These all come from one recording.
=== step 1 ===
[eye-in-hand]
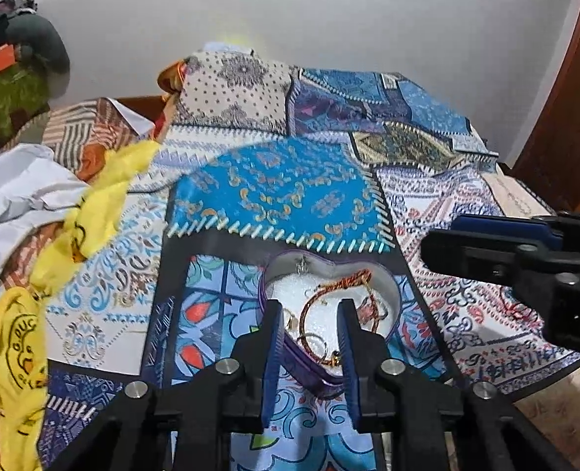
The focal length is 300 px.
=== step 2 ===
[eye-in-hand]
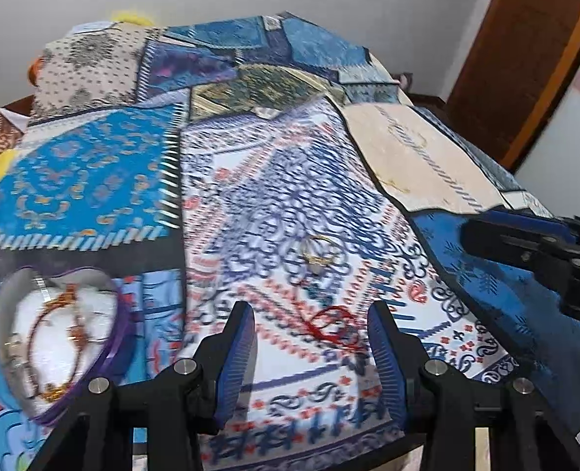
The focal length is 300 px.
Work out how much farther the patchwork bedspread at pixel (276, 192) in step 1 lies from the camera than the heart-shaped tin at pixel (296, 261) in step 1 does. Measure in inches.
3.6 in.
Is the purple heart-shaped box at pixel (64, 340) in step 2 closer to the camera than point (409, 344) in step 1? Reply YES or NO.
YES.
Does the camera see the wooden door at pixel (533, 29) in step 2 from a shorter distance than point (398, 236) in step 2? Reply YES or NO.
NO.
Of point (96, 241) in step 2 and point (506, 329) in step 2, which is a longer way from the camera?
Point (96, 241) in step 2.
